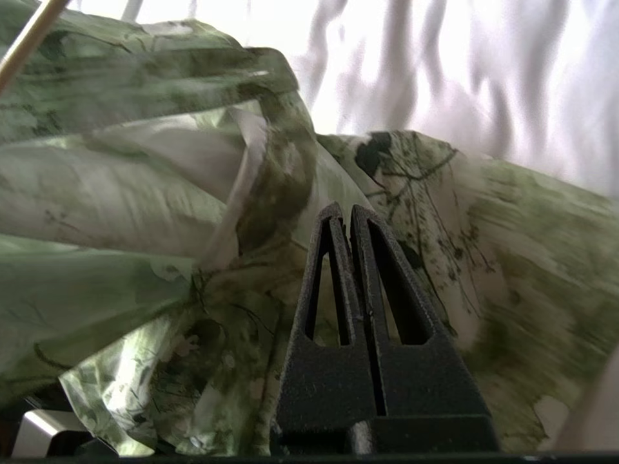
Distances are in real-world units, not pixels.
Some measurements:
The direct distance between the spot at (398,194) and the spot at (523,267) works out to 8.2 centimeters.
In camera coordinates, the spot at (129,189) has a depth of 16.1 centimeters.
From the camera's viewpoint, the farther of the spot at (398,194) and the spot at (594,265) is the spot at (398,194).
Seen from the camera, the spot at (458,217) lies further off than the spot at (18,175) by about 9.4 centimeters.
